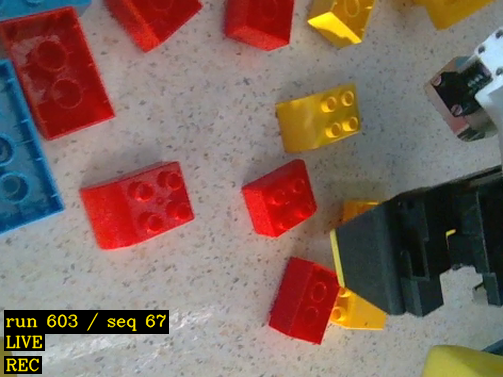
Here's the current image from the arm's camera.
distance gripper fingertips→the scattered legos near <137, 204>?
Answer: about 116 millimetres
